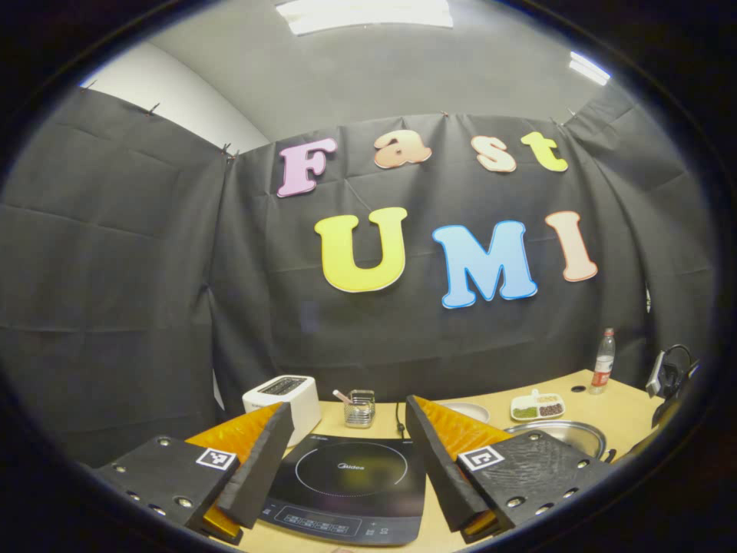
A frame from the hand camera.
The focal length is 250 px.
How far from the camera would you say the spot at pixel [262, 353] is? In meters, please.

Roughly 0.906 meters.

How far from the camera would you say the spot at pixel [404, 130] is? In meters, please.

Roughly 1.034 meters.

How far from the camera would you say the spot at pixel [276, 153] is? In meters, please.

Roughly 1.128 meters.

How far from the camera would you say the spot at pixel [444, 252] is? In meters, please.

Roughly 0.873 meters.

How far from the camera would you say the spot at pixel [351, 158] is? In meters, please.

Roughly 1.043 meters.

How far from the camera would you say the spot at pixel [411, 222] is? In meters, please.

Roughly 0.918 meters.

